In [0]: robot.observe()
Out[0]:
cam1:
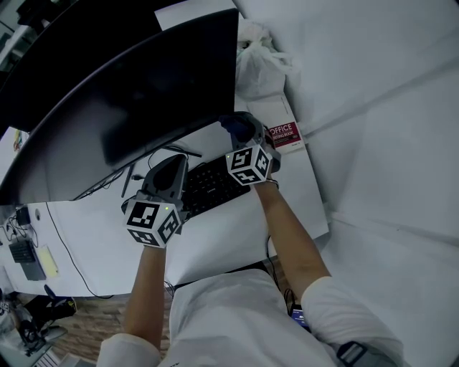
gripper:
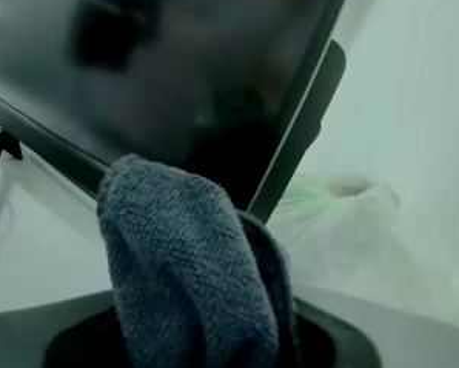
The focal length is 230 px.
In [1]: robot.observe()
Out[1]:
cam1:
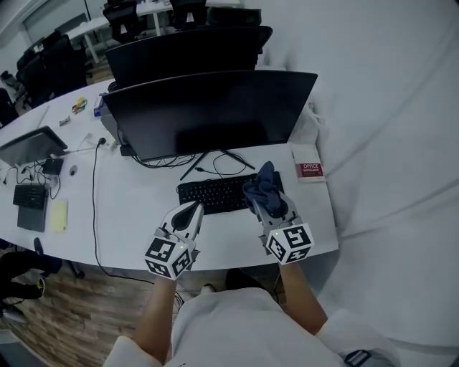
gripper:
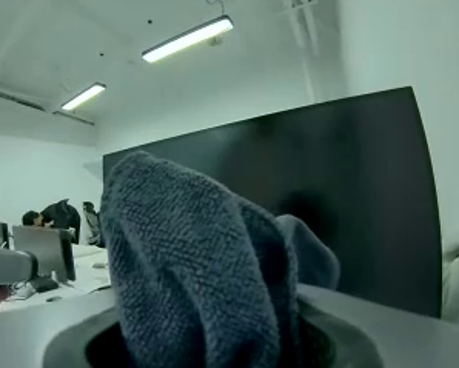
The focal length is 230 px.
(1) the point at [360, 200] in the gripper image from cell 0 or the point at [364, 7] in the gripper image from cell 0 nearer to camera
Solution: Should be the point at [360, 200] in the gripper image from cell 0.
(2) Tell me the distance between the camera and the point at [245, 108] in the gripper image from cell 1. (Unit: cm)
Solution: About 340.9 cm from the camera.
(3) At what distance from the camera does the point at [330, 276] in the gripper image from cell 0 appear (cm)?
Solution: Approximately 20.9 cm.
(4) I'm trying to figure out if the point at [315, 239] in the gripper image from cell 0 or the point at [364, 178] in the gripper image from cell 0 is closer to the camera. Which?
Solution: That's the point at [315, 239] in the gripper image from cell 0.
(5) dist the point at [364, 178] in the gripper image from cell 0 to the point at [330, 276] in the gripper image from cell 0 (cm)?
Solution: Estimated: 13.5 cm.
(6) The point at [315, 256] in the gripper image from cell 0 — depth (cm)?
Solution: About 22.2 cm from the camera.
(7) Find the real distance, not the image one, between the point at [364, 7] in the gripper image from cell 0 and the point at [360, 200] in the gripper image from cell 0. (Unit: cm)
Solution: Somewhere around 321.2 cm.
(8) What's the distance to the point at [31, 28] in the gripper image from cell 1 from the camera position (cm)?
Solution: Depth: 208.3 cm.
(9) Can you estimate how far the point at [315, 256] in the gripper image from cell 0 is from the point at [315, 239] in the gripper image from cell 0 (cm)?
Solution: I get 1.8 cm.
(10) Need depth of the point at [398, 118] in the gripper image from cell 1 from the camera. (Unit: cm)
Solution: About 28.1 cm from the camera.
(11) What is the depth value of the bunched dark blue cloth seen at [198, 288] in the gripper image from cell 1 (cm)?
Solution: Around 6.3 cm.
